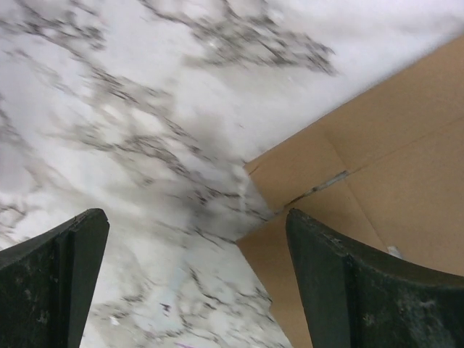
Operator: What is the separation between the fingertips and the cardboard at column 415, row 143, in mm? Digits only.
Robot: 103
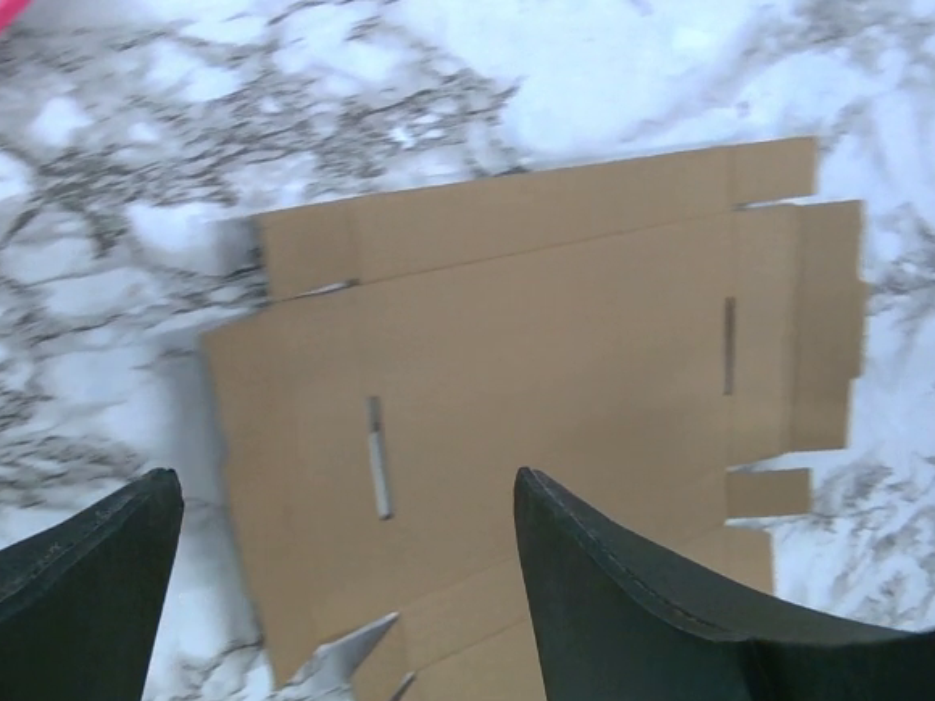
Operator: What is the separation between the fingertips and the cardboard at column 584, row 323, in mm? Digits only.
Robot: 185
